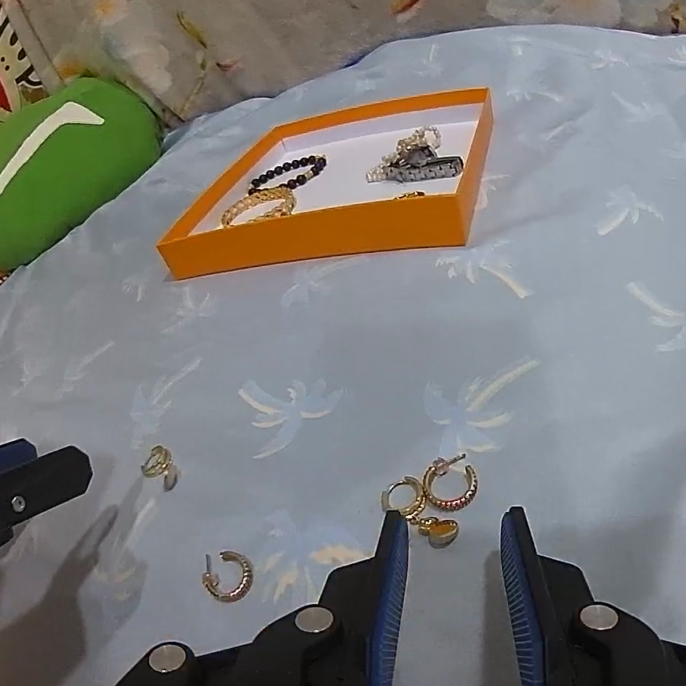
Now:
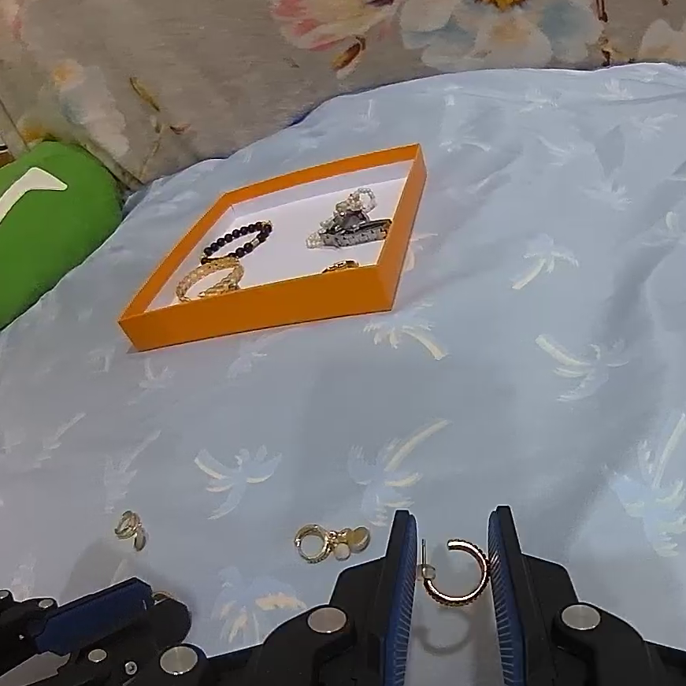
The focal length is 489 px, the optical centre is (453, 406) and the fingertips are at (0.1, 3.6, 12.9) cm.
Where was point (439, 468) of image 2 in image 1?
[530, 410]
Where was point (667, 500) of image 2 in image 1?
out of view
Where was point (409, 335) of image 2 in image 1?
[488, 272]
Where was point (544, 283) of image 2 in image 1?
[629, 232]
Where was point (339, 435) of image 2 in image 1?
[412, 371]
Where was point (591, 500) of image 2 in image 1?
out of view
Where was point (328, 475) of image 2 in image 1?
[399, 413]
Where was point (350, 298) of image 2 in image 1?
[420, 229]
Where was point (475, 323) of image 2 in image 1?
[559, 265]
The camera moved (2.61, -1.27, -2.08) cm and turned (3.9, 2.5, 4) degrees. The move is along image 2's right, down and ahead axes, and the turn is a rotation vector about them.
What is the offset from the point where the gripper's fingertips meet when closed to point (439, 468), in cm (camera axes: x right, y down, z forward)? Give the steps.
Match in image 1: (530, 410)
Lens distortion: small
Without the rotation = (530, 410) rotated by (-3.9, -2.5, -4) degrees = (510, 439)
Disparity in x = 510 - 439 = 71 px
Pixels from centre = 510 - 453 = 57 px
Depth = (focal length · move right - pixels from centre · move ahead) / disparity = (489 · 2.61 - 57 · (-2.08)) / 71 = (1276.29 - (-118.56)) / 71 = 1394.85 / 71 = 19.6 cm
Right of the camera = (x - centre x) · depth / focal length = (439 - 453) · 19.6 / 489 = -0.6 cm
Down from the camera = (y - centre y) · depth / focal length = (468 - 406) · 19.6 / 489 = 2.5 cm
Offset = (right, down, depth) - fingertips = (-0.6, 2.5, 19.6) - (0.1, 3.6, 12.9) = (-0.7, -1.1, 6.7) cm
Between the fingers? no
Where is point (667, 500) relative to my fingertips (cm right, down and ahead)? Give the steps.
Match in image 1: out of view, so can't triangulate
Depth by eye ≈ 16.4 cm
Right of the camera ≈ 7.8 cm
Down from the camera ≈ 3.4 cm
Offset = (right, down, depth) - fingertips = (7.8, 3.4, 16.4) - (0.1, 3.6, 12.9) = (7.7, -0.2, 3.5) cm
Between the fingers? no
